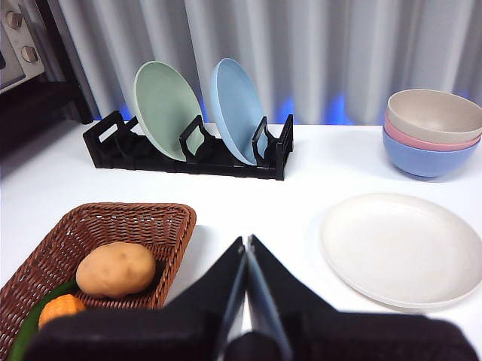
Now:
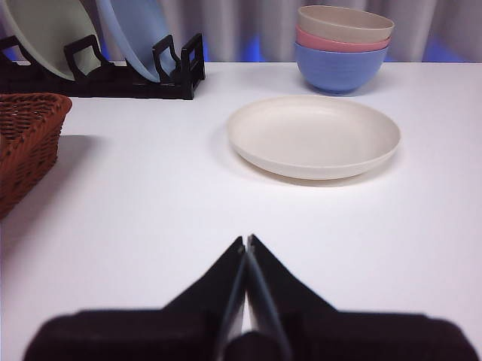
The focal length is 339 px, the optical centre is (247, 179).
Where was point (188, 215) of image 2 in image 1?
hidden
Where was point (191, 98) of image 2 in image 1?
[283, 178]
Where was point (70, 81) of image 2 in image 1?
[182, 162]
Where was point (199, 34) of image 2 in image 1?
[290, 115]
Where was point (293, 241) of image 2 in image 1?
out of view
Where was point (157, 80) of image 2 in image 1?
[254, 164]
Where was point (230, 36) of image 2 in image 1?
[317, 103]
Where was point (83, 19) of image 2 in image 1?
[190, 101]
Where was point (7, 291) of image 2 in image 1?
out of view
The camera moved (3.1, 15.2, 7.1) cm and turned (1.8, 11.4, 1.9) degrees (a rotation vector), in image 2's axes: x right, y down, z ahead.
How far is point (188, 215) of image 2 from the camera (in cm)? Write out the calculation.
Match in image 1: hidden, so can't triangulate
Estimated depth ≈ 31.3 cm
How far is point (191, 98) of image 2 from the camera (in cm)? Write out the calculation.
Match in image 1: (283, 178)
Lens distortion: small
Without the rotation = (283, 178) rotated by (-1.8, -11.4, -1.9) degrees = (215, 189)
Parallax in y = 189 - 98 = 91 px
Pixels from centre = 189 - 179 = 10 px
Depth = (focal length · move down - pixels from centre · move ahead) / parallax = (339 · 15.2 - 10 · 7.1) / 91 = (5152.8 - 71) / 91 = 5081.8 / 91 = 55.8 cm
